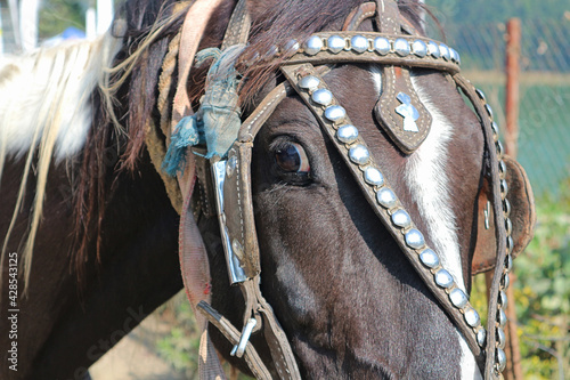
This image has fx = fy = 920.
Question: Is the decorative leather patch at (401, 110) further away from the camera than pixel (144, 86)? True or false?
Answer: False

Question: the depth at the teal fabric tie, in cm?
Answer: 90.7 centimetres

Question: Measure the straight-line distance from the decorative leather patch at (401, 110) to the teal fabric tie at (210, 112). (Unit: cm)
Answer: 18.9 centimetres

Question: What is the distance between the camera and the metal hook, in cm?
Answer: 89.0 centimetres

